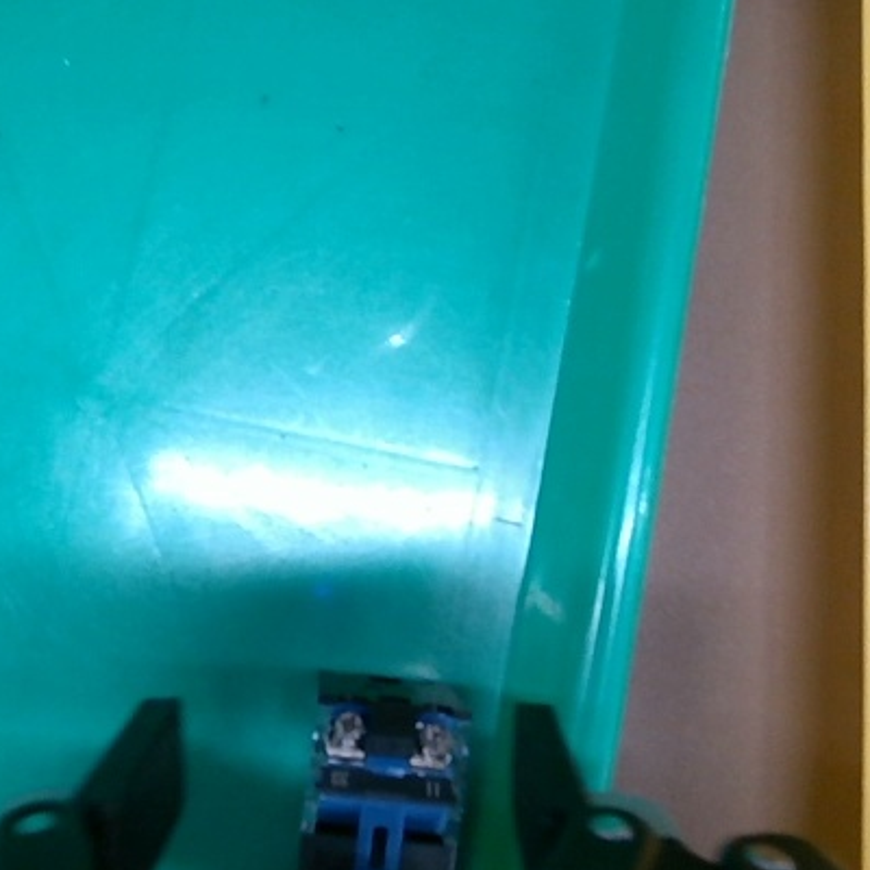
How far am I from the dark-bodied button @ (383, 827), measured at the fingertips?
16 millimetres.
